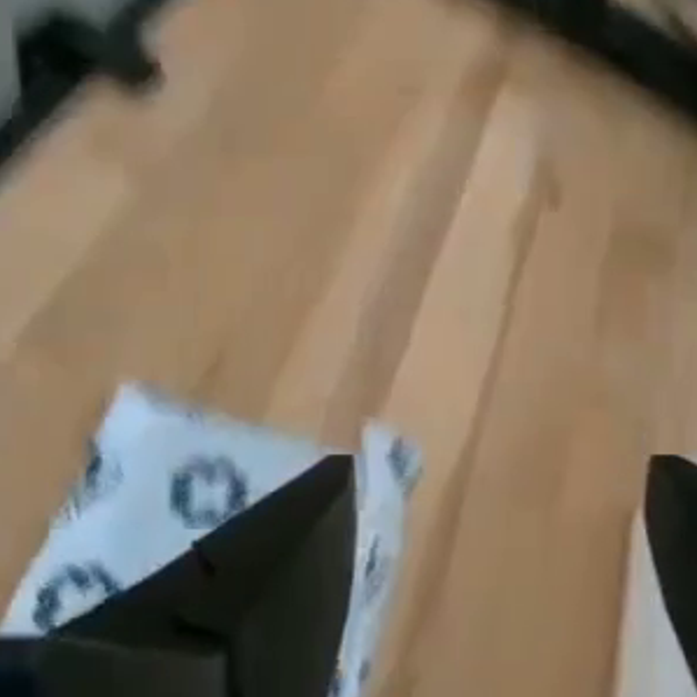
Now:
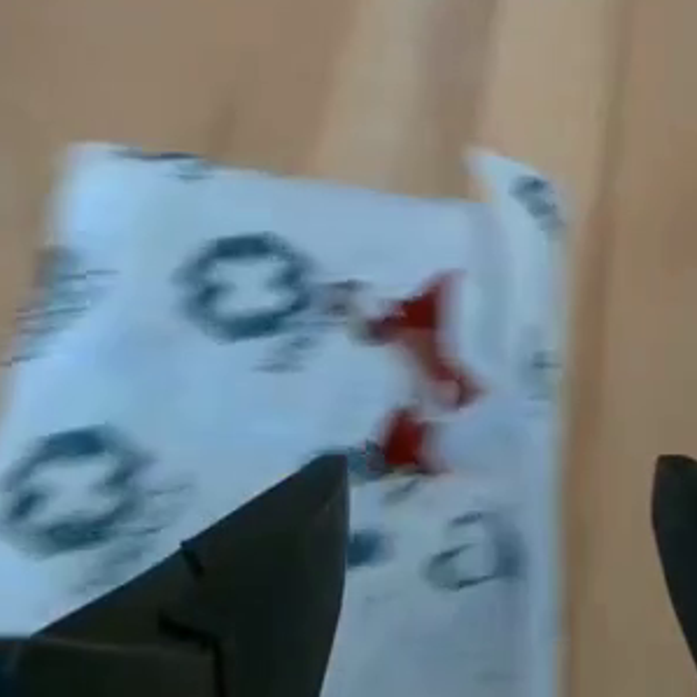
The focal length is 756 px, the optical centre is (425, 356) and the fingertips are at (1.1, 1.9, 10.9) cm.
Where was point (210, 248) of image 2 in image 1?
[189, 461]
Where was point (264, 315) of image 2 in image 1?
[214, 513]
